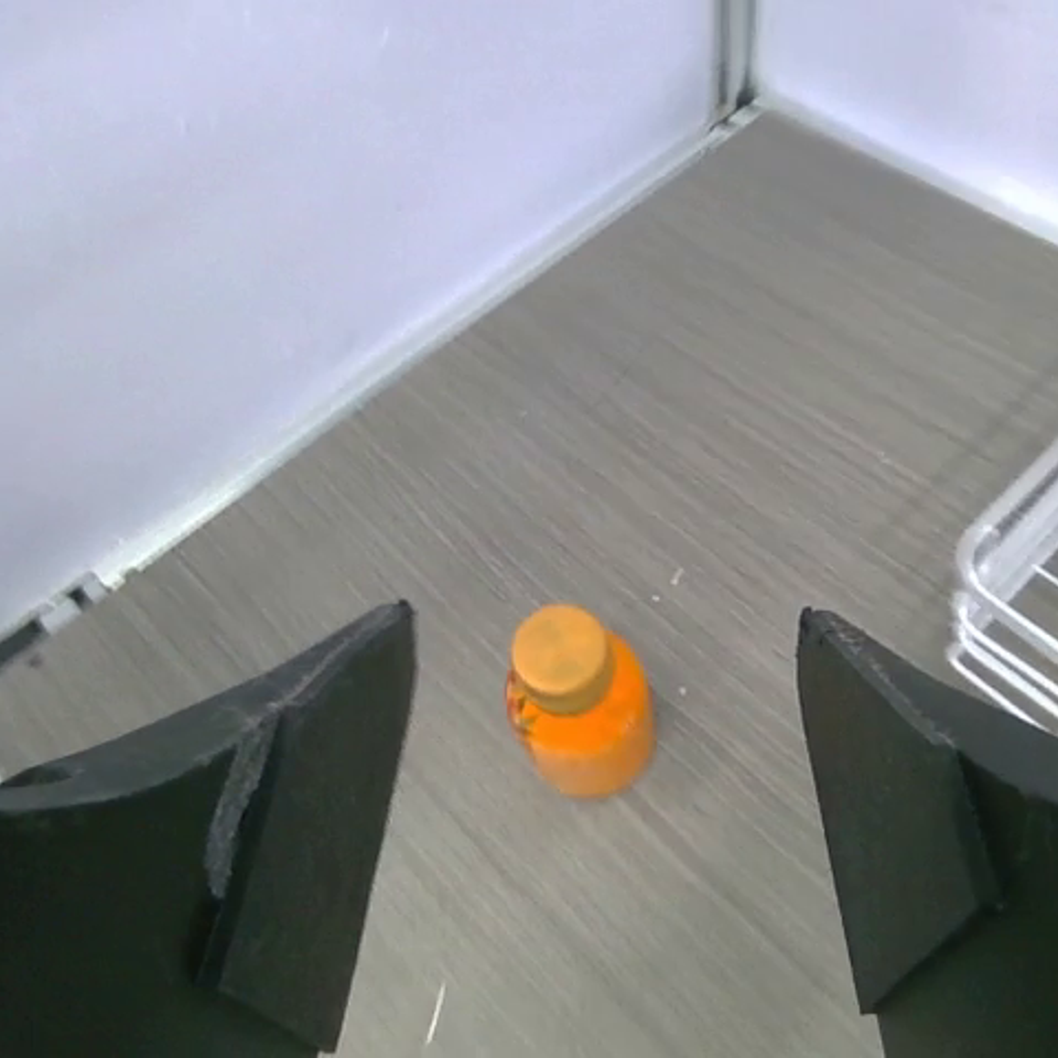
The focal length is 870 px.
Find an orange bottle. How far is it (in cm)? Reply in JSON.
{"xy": [576, 688], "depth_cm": 32.9}
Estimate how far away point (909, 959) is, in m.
0.095
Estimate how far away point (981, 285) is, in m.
0.578
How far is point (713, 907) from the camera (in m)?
0.391
